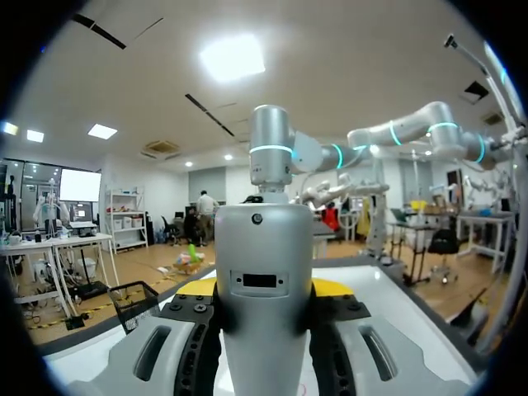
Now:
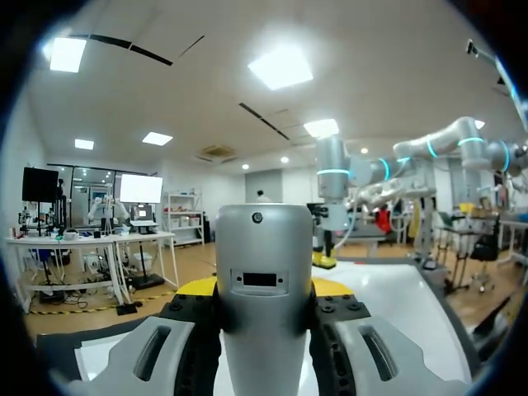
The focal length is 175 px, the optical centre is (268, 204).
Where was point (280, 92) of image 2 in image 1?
[228, 84]
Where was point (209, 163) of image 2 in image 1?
[153, 160]
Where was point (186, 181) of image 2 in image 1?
[129, 178]
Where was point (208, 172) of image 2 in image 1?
[151, 169]
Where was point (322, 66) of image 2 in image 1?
[278, 59]
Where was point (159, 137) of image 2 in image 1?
[104, 130]
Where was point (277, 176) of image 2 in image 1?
[221, 175]
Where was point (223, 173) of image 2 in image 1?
[167, 171]
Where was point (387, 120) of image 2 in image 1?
[338, 119]
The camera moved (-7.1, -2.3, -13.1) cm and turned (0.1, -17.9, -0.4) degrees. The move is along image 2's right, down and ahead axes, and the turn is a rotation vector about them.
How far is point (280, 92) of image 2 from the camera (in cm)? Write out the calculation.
In image 1: (228, 84)
Lens distortion: too large to triangulate
Depth by eye ~ 211.0 cm
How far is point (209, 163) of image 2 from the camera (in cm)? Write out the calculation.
In image 1: (153, 160)
Lens distortion: too large to triangulate
Depth by eye ~ 529.5 cm
